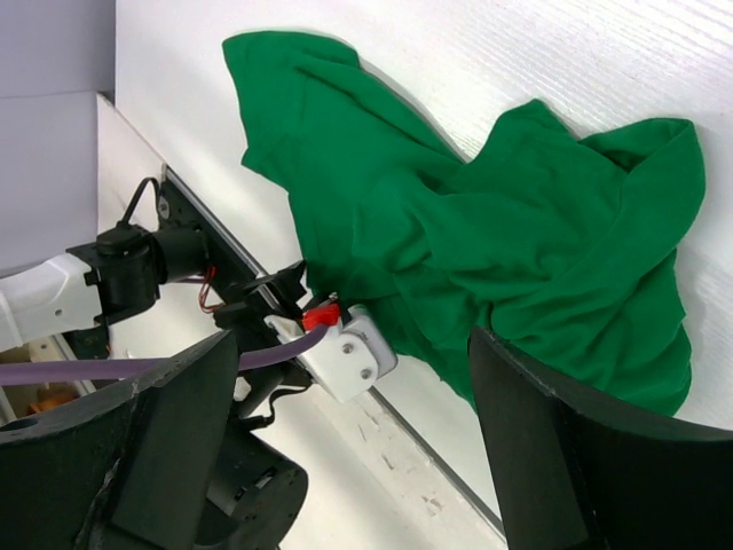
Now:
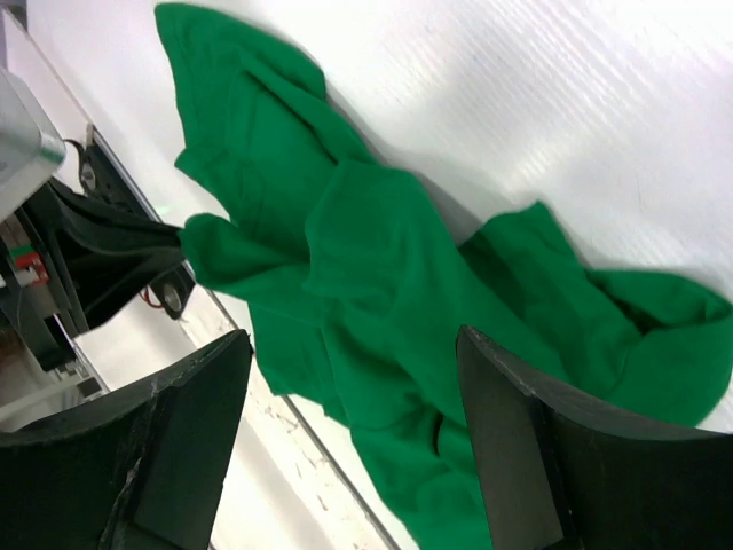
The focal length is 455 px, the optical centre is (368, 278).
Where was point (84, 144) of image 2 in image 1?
[159, 181]
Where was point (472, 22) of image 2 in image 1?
out of view
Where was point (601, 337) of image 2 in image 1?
[597, 181]
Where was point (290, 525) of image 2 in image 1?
[358, 505]
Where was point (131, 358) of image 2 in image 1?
hidden
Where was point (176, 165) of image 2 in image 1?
[242, 164]
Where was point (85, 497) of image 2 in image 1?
on the gripper
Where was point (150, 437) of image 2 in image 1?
on the gripper
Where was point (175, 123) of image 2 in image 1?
[239, 131]
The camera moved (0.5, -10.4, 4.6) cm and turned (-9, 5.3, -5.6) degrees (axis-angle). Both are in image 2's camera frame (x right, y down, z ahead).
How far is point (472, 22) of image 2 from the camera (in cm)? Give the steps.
Same point in image 1: out of view, so can't triangulate
Depth by eye ≈ 19.8 cm
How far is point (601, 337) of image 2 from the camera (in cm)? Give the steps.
Same point in image 1: (597, 181)
Lens distortion: small
With the camera's turn undone = (597, 181) rotated by (9, -5.3, 5.6) degrees = (566, 130)
Shift in y = 130 - 337 = -207 px
Pixels from centre = 130 - 278 = -148 px
Depth = (focal length · move down - pixels from centre · move ahead) / shift = (455 · (-10.4) - (-148) · 4.6) / (-207) = (-4732 - (-680.8)) / (-207) = -4051.2 / (-207) = 19.6 cm
